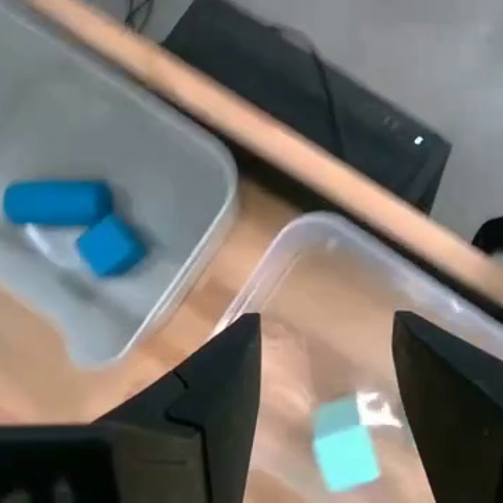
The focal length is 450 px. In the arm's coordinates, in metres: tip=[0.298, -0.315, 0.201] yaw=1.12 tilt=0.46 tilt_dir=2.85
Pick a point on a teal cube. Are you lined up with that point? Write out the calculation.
Teal cube: pixel (344, 450)
Spot straight below the gripper: (328, 308)
Error right in the image ≈ 0.008 m
Error up in the image ≈ -0.075 m
Image right, in the arm's axes = (cos(yaw), sin(yaw)) = (cos(1.12), sin(1.12)) = (0.436, 0.900)
Image up, in the arm's axes = (-sin(yaw), cos(yaw)) = (-0.900, 0.436)
Move = error right * image right + error up * image up = 0.008 * (0.436, 0.900) + (-0.075) * (-0.900, 0.436) = (0.071, -0.025) m
Goal = tip + move = (0.298, -0.315) + (0.071, -0.025) = (0.369, -0.340) m
Distance to move = sqrt(0.071^2 + (-0.025)^2) = 0.075 m
Lined up (within 0.02 m)? 0.075 >= 0.02, so no
